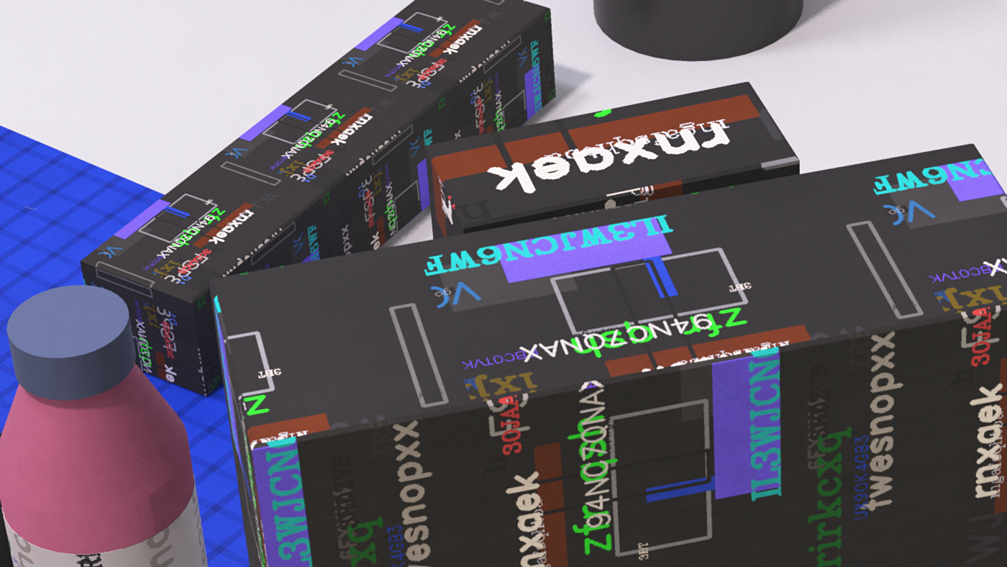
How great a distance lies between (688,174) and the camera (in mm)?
733

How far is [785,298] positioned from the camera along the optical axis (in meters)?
0.616

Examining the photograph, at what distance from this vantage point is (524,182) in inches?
28.90

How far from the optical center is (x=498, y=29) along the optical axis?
1049 mm

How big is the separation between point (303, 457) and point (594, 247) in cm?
8.1

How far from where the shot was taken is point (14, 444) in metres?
0.771

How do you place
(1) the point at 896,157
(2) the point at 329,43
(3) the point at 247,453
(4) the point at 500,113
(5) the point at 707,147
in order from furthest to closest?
(2) the point at 329,43
(4) the point at 500,113
(5) the point at 707,147
(1) the point at 896,157
(3) the point at 247,453

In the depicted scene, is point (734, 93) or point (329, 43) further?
point (329, 43)

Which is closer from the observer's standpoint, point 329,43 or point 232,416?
point 232,416

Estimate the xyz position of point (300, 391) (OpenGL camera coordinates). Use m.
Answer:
(-0.039, -0.021, -0.602)

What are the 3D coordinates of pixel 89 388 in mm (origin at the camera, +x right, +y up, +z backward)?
(-101, -26, -757)

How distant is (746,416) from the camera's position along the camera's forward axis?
61.1cm

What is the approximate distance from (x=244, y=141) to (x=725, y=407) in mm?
419

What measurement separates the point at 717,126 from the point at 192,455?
0.250m

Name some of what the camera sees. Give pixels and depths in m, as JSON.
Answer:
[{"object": "bottle", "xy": [92, 444], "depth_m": 0.763}]

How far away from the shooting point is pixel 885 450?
2.048 ft

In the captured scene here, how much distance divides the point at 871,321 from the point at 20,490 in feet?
0.838

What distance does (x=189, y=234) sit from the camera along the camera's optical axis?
3.151ft
